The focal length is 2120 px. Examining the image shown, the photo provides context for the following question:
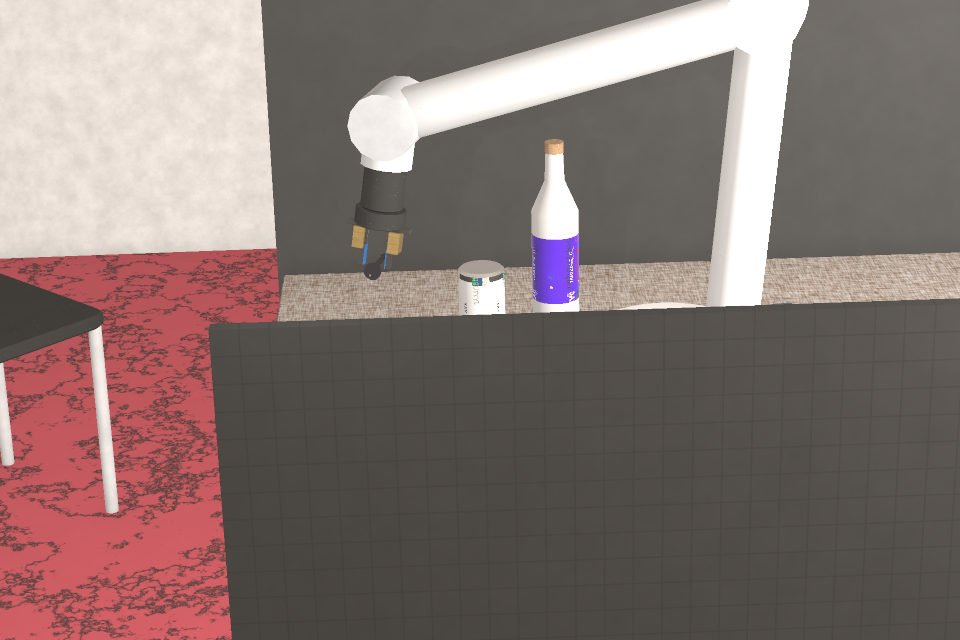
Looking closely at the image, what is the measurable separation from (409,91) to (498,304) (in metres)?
0.506

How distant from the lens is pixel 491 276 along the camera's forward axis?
335.0 centimetres

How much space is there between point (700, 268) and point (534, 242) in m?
0.404

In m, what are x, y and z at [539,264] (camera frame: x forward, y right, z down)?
(3.400, 0.096, -0.089)

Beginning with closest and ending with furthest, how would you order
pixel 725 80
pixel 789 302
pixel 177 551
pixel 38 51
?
pixel 789 302 < pixel 725 80 < pixel 177 551 < pixel 38 51

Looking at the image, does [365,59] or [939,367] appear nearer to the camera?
[939,367]

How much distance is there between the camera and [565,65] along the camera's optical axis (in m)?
2.886

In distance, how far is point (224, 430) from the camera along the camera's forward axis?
2570mm

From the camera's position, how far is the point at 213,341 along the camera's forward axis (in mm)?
2527

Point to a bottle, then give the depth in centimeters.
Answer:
(555, 239), 337.3 centimeters

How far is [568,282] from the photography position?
3.406 m

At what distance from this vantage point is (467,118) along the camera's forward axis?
2.965 meters

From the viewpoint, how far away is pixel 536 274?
3413mm

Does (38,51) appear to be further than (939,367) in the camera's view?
Yes

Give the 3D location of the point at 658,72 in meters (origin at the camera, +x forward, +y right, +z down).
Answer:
(3.580, 0.302, -0.419)

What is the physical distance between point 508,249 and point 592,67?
2.780ft

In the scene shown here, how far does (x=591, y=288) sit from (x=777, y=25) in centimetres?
91.3

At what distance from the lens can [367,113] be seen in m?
2.978
